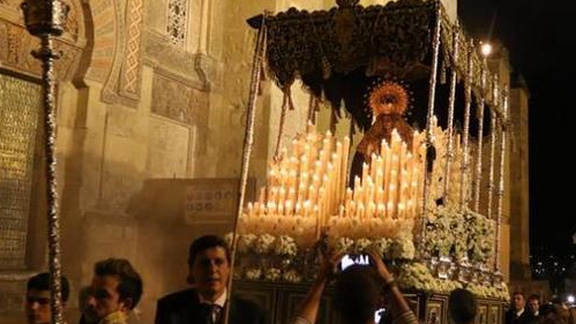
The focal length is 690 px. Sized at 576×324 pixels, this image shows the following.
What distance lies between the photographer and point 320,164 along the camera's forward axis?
839 centimetres

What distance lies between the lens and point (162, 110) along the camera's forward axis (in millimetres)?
11681

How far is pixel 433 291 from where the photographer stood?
6.88 m

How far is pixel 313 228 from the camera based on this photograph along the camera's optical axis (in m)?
7.80

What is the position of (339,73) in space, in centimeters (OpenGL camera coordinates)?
(79, 134, -1034)

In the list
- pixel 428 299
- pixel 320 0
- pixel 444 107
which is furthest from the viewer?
pixel 320 0

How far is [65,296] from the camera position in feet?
14.8

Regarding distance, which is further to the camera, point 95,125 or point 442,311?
point 95,125

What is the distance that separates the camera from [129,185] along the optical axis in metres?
10.9

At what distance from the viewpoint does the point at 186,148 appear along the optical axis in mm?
12205

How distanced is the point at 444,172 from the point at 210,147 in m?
5.01

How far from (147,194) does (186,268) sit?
51.4 inches

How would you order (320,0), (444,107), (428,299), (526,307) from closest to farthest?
(428,299), (526,307), (444,107), (320,0)

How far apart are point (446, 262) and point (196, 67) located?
6513 millimetres

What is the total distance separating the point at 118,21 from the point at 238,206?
6.74 m

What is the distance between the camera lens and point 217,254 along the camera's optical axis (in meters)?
3.82

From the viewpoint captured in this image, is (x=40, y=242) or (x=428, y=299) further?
(x=40, y=242)

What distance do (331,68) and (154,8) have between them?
4.14 m

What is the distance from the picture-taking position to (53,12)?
2520mm

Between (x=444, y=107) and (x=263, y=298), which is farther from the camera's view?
(x=444, y=107)

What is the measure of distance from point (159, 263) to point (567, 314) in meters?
6.67

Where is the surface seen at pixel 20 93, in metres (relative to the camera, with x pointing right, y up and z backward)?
(-3.64, 0.94, -9.87)

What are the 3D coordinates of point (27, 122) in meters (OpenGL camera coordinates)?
(-3.59, 0.55, -9.99)
